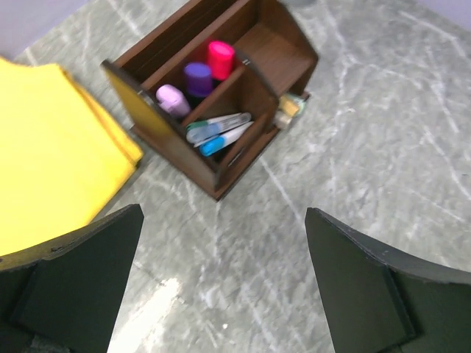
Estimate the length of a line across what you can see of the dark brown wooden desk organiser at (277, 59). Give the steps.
Physical size: about 15.6 cm
Opposite edges: (159, 26), (271, 122)
Apparent size = sqrt((271 - 159)^2 + (122 - 26)^2) = 148 px
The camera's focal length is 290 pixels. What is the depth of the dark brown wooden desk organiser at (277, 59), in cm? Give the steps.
Distance from the camera = focal length * physical size / apparent size = 290 * 15.6 / 148 = 30.6 cm
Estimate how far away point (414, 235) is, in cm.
36.0
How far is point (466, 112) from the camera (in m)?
0.42
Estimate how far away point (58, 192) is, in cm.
31.7
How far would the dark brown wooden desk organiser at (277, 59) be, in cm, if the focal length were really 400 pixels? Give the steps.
Distance from the camera = focal length * physical size / apparent size = 400 * 15.6 / 148 = 42.2 cm
